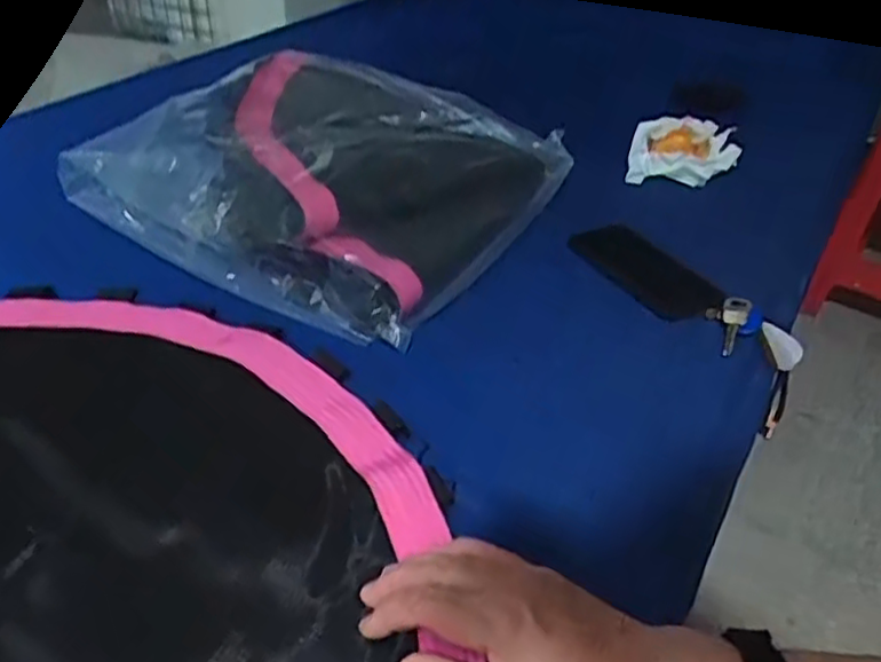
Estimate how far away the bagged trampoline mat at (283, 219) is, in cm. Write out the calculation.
Edge pixels: (59, 177), (571, 158)
True size ≈ 53.1 cm
Size in the image = √((571 − 59)² + (177 − 158)²) = 512 px
Focal length ≈ 770 px
Depth = focal length × true size ÷ size in the image = 770 × 53.1 ÷ 512 = 79.9 cm
